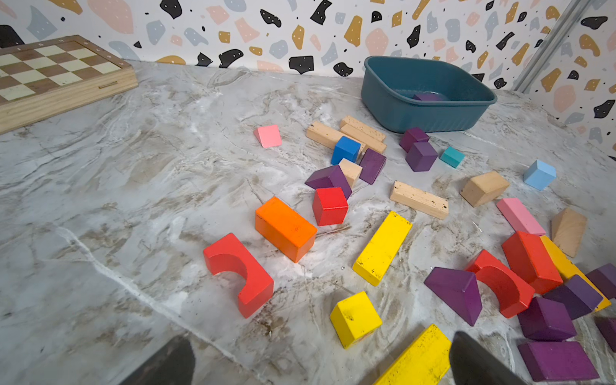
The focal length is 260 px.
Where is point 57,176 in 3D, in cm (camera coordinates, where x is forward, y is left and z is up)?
(27.2, 24.8, 1.4)

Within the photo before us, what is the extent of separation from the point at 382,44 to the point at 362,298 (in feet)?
1.862

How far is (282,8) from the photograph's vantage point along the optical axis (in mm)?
500

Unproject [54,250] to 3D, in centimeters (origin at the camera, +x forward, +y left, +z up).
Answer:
(22.3, 20.8, -4.5)

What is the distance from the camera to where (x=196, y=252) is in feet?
0.786

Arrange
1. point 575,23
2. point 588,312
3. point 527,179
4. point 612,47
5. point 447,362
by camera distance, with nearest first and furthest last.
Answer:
1. point 447,362
2. point 588,312
3. point 527,179
4. point 612,47
5. point 575,23

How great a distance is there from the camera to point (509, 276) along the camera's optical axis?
24.5 centimetres

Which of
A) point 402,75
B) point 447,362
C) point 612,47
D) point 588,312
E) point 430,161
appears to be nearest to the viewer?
point 447,362

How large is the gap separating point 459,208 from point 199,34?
1.731 feet

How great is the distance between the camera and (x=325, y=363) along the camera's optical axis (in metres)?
0.196

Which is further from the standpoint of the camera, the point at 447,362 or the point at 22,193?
the point at 22,193

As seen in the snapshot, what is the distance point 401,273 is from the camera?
10.20 inches

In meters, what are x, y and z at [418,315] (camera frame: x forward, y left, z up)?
(0.233, -0.104, -0.109)

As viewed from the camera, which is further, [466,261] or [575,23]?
[575,23]

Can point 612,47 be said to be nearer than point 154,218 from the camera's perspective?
No

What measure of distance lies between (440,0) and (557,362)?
0.636 metres

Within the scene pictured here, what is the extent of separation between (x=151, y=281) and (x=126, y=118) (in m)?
0.228

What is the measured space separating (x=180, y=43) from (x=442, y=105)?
1.582 feet

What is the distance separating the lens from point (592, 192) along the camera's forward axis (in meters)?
0.428

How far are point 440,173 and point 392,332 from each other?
256 millimetres

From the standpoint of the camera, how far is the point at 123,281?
0.214 metres

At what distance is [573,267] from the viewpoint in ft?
0.932

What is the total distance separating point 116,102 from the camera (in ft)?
1.195
